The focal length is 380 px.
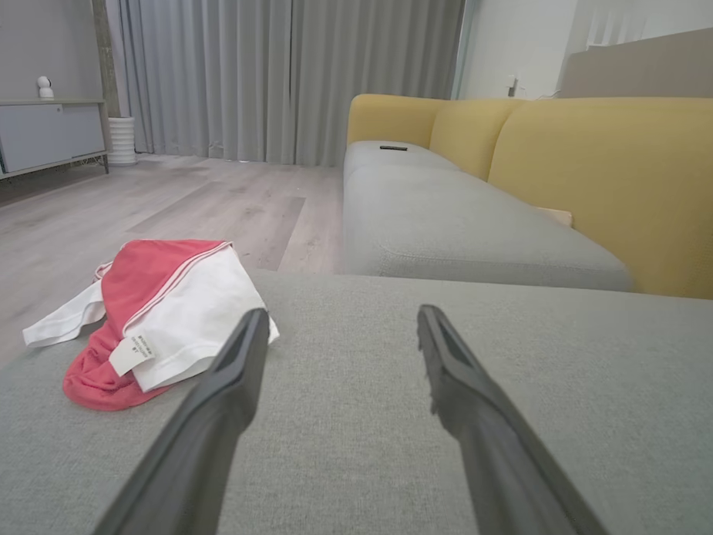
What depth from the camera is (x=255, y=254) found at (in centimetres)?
154.3

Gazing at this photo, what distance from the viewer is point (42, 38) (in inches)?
94.92

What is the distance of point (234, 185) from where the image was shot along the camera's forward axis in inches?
106.70

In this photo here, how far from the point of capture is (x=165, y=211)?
1990mm

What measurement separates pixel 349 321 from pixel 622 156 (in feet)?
2.942

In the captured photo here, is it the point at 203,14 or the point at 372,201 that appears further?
the point at 203,14

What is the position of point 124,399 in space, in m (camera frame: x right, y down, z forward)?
(-0.171, 0.097, 0.263)

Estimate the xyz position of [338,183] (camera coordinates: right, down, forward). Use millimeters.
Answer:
(-147, -686, 3096)

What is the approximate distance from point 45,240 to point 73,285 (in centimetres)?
51.7

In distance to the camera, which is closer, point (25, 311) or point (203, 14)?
point (25, 311)

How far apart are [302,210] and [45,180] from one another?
175.3 cm

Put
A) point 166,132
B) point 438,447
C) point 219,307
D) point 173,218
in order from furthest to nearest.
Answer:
point 166,132 → point 173,218 → point 219,307 → point 438,447

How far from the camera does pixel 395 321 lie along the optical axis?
398 millimetres

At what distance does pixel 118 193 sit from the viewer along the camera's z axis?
2261mm

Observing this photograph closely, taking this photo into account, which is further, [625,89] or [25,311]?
[625,89]

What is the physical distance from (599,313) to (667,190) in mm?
513

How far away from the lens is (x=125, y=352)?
0.883 feet

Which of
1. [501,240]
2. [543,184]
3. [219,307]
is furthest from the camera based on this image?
[543,184]

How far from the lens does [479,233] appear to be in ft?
2.672

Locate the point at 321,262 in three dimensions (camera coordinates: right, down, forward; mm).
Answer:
(-143, -20, 1537)

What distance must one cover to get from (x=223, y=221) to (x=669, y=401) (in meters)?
1.882

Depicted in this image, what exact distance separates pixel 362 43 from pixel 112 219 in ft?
9.047

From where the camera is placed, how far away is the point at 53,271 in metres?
1.240
